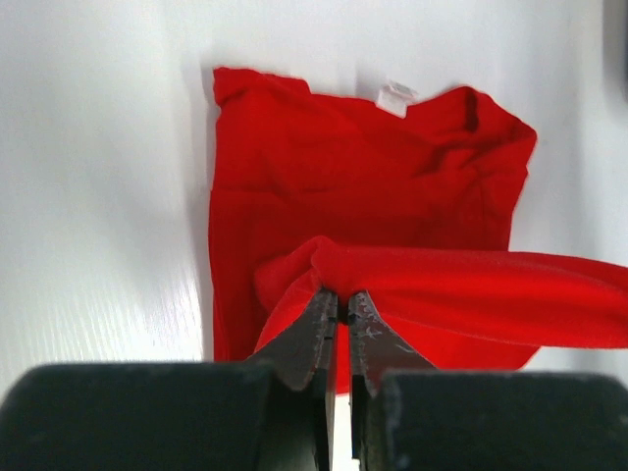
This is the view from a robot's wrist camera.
Out of the point at (x=415, y=288) and the point at (x=274, y=118), which is closer in?
Answer:
the point at (x=415, y=288)
Please report the distance between the lens and the point at (x=177, y=283).
Answer:
265 millimeters
Work out how far the point at (x=177, y=283) is from the point at (x=274, y=118).
Answer:
119 millimeters
From where this photo was taken, how far away is the point at (x=610, y=81)?
Answer:
396 millimeters
How far does the camera sit from the point at (x=520, y=74)?
Answer:
352 millimeters
Tell me if the point at (x=102, y=111) is nearer to the camera than 550 millimeters. True or false?
Answer:
true
